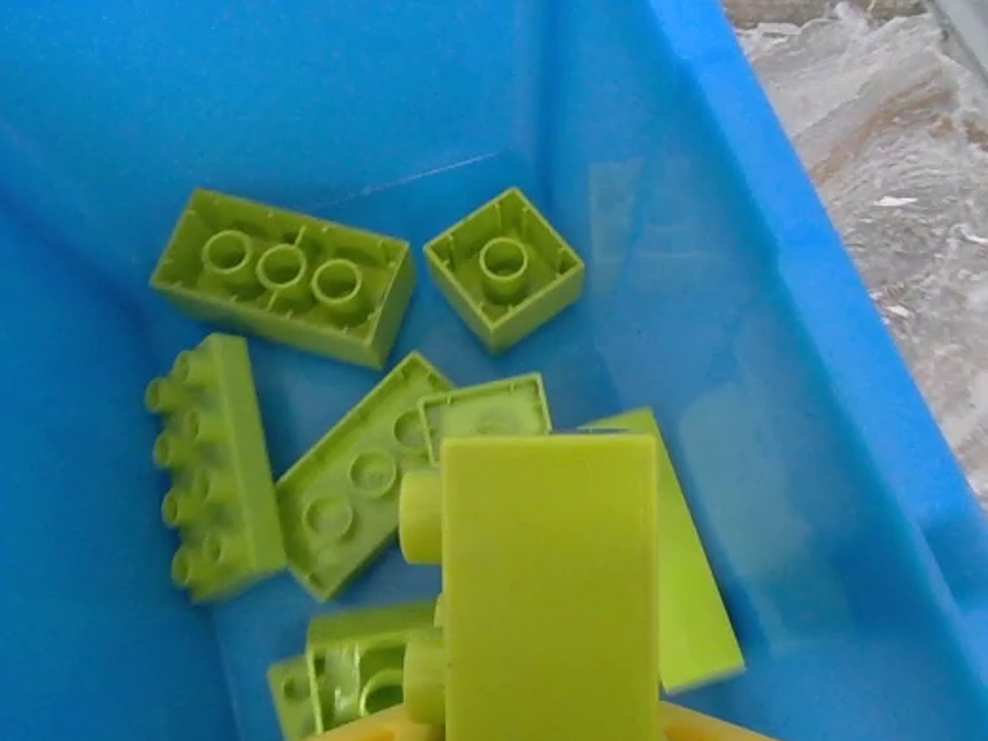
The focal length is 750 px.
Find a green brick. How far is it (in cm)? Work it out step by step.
Pixel: (322, 286)
Edge pixels: (168, 247), (404, 308)
Apparent span = sqrt((404 - 168)**2 + (308 - 247)**2) = 244 px
True span ~ 6.6 cm
Depth = focal length * true span / apparent span = 750 * 6.6 / 244 = 20.3 cm
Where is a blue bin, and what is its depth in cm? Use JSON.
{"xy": [80, 696], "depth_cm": 13.1}
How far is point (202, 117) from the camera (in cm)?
18.6
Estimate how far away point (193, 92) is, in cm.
17.8
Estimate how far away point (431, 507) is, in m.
0.072
